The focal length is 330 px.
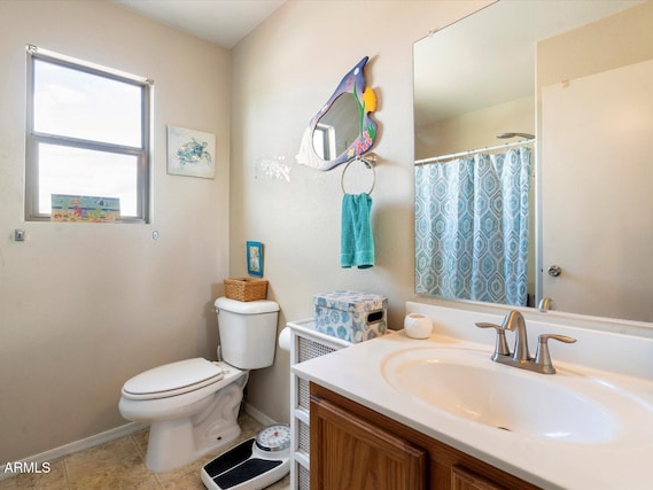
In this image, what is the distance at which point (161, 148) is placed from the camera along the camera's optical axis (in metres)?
2.09

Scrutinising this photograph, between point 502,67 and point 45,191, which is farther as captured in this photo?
point 45,191

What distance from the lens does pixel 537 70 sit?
3.22ft

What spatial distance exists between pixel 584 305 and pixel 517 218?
1.00ft

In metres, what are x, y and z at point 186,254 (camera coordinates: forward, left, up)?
(2.20, 0.93, -0.06)

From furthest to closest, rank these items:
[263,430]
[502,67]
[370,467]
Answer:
1. [263,430]
2. [502,67]
3. [370,467]

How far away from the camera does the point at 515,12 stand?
1.02 m

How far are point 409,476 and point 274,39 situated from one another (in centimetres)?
220

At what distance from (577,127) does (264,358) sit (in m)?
1.80

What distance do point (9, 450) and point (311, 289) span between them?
5.53ft

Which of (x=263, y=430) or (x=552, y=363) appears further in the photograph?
(x=263, y=430)

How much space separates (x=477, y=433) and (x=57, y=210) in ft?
7.12

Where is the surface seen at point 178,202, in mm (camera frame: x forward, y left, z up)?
(2161, 964, 276)

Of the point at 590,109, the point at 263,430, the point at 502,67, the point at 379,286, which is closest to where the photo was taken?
the point at 590,109

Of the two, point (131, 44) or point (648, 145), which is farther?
point (131, 44)

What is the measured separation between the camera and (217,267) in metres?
2.35

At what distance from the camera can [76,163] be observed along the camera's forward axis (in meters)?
1.89

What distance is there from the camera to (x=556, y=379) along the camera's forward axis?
31.6 inches

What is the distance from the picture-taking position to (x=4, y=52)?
1641mm

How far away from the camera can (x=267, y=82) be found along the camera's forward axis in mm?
2030

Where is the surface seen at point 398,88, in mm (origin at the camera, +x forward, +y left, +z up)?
(1302, -290, 624)

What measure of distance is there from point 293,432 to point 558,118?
1.41 meters

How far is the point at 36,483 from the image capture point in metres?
1.59
